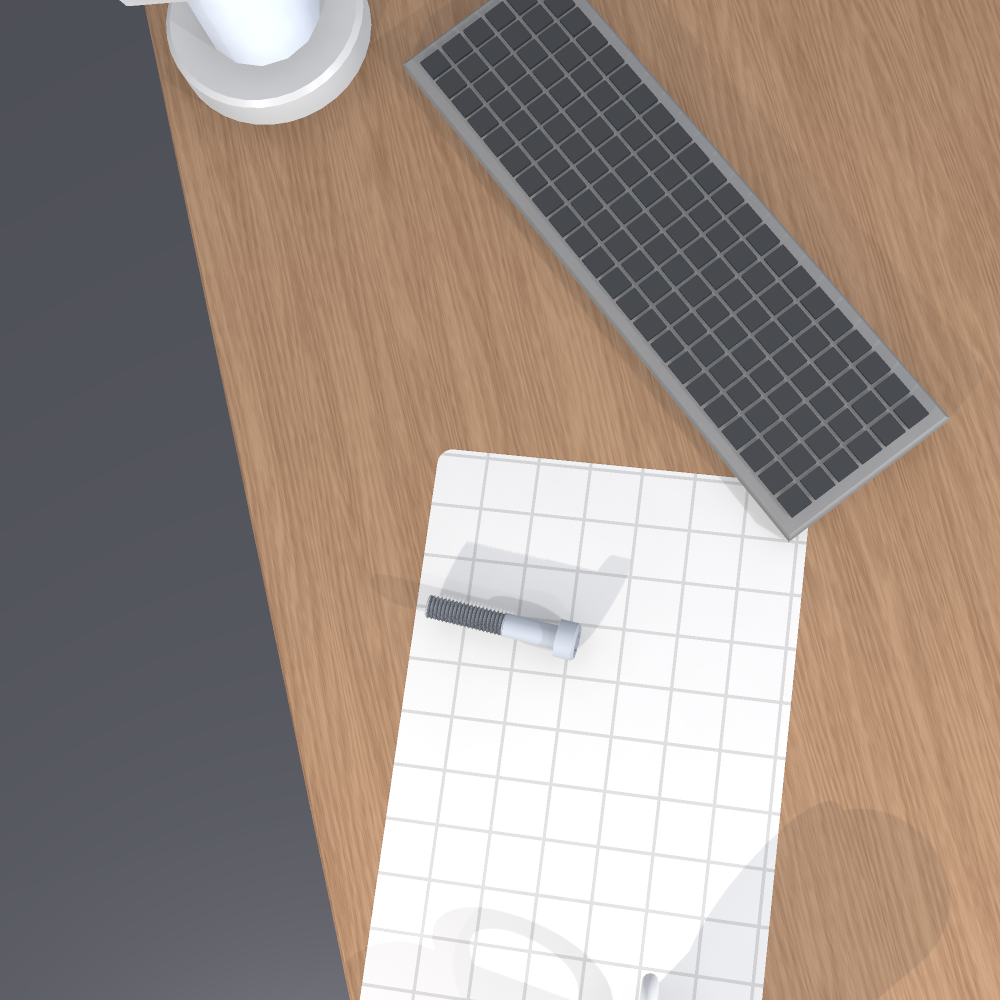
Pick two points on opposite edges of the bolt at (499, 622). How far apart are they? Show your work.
Actual size: about 10.3 cm
Edge pixels: (426, 604), (578, 643)
Size in the image = sqrt((578 - 426)^2 + (643 - 604)^2) = 157 px
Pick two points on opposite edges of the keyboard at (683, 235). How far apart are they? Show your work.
Actual size: about 13.1 cm
Edge pixels: (597, 306), (746, 184)
Size in the image = sqrt((746 - 597)^2 + (306 - 184)^2) = 193 px
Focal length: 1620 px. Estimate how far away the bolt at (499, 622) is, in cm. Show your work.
Depth = focal length * actual size / size in the image = 1620 * 10.3 / 157 = 106.3 cm
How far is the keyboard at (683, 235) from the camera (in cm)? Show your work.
Depth = focal length * actual size / size in the image = 1620 * 13.1 / 193 = 110.0 cm
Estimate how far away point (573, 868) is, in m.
1.03
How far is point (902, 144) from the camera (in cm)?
110.2
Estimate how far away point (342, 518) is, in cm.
109.7
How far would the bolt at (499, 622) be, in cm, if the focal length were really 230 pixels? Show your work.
Depth = focal length * actual size / size in the image = 230 * 10.3 / 157 = 15.1 cm
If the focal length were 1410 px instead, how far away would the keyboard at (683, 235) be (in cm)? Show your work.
Depth = focal length * actual size / size in the image = 1410 * 13.1 / 193 = 95.7 cm
